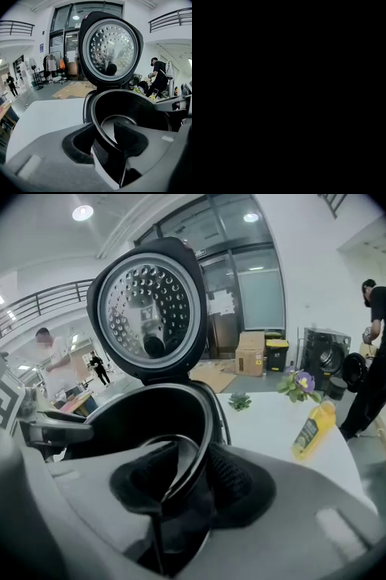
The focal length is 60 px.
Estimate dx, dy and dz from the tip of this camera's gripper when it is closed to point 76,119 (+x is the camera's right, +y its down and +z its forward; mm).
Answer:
(-145, 93, 221)

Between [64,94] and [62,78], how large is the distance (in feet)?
4.526

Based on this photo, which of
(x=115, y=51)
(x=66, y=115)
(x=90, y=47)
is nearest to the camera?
(x=90, y=47)

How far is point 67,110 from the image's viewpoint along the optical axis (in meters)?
0.391

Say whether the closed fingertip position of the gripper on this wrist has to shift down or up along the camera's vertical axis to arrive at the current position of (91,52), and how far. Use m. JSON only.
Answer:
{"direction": "up", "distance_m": 0.191}

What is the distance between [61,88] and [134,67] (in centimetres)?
261.2

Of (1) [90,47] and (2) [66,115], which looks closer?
(1) [90,47]

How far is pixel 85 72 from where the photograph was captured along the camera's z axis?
17.9 centimetres

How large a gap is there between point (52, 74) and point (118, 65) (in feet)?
12.643

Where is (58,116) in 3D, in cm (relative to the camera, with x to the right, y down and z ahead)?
(-25.0, 13.5, 33.7)

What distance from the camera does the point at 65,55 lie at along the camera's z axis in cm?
227.6

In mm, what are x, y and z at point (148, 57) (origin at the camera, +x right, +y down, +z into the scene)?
(2420, -1870, 1703)

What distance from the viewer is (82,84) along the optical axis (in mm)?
2494

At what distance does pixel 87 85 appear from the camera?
8.006ft

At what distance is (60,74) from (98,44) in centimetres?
347.9

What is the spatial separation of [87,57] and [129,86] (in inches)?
84.50

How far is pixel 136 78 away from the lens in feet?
5.519

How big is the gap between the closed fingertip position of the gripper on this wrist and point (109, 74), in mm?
182

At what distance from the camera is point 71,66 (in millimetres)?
2589

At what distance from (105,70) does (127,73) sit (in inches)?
4.49

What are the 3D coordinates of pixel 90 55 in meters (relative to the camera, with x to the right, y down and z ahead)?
(-0.019, -0.129, 0.162)

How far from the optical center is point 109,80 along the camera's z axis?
0.735 feet

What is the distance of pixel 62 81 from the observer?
102.58 inches

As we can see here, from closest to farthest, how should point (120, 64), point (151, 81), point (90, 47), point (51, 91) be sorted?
1. point (90, 47)
2. point (120, 64)
3. point (51, 91)
4. point (151, 81)

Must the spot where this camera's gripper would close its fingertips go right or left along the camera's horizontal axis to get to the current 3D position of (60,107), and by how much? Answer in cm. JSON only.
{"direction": "left", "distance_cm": 29.9}

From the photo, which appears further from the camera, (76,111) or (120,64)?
(76,111)
